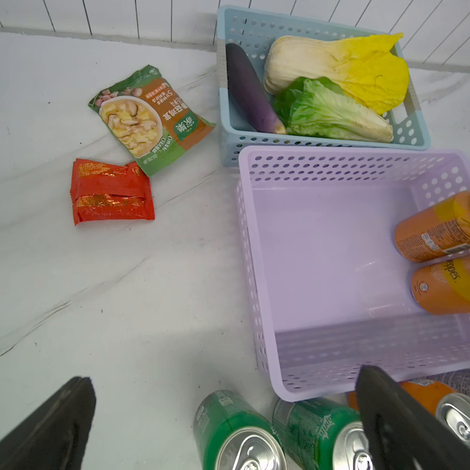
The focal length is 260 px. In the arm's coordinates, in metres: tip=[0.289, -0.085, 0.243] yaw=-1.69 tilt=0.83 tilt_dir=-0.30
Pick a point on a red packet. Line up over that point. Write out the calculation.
Red packet: pixel (111, 190)
Going straight down, the gripper lands at: (168, 352)
Gap right in the image ≈ -0.079 m
Gap up in the image ≈ 0.175 m
Image right, in the arm's axes = (cos(yaw), sin(yaw)) = (cos(-1.69), sin(-1.69)) = (-0.119, -0.993)
Image up, in the arm's axes = (-sin(yaw), cos(yaw)) = (0.993, -0.119)
Move = gap right × image right + gap up × image up = -0.079 × (-0.119, -0.993) + 0.175 × (0.993, -0.119) = (0.183, 0.058) m
Target = tip + move = (0.289, -0.085) + (0.183, 0.058) = (0.472, -0.027) m
Distance to move = √(0.183² + 0.058²) = 0.192 m
Lined up before the move (within 0.02 m)? 0.192 ≥ 0.02, so no
